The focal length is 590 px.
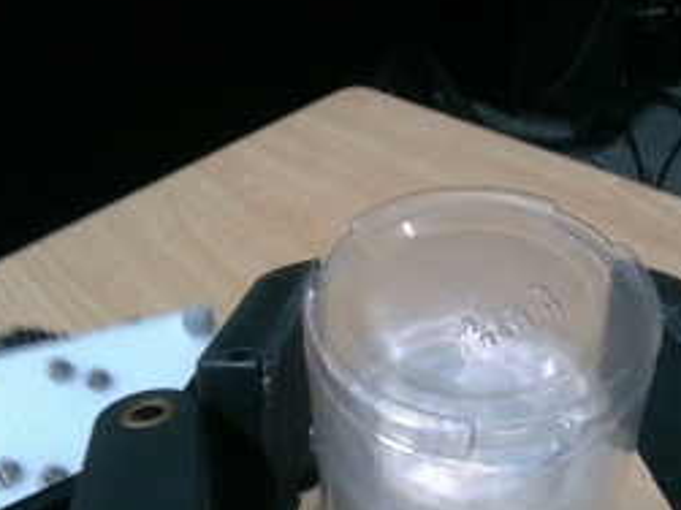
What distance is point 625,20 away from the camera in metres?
1.423

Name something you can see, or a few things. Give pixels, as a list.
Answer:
- upturned cup (478, 405)

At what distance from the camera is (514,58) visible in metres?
1.471

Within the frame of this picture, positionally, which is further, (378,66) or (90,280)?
(378,66)

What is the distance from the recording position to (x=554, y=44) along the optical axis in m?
1.446

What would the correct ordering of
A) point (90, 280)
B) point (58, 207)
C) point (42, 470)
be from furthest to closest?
point (58, 207)
point (90, 280)
point (42, 470)

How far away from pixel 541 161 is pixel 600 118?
1241 millimetres

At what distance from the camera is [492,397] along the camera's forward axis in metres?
0.076

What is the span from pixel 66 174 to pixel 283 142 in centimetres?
62.0

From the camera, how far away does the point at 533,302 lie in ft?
0.287

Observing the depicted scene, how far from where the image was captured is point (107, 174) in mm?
1093

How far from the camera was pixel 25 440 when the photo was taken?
0.106 metres

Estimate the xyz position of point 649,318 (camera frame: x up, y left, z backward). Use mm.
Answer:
(-9, -44, -80)

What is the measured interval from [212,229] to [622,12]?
4.320 feet

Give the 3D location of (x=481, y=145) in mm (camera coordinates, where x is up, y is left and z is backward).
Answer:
(98, -127, -520)

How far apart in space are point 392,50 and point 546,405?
1523 mm

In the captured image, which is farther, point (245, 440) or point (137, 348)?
point (137, 348)

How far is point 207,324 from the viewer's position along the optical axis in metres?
0.132
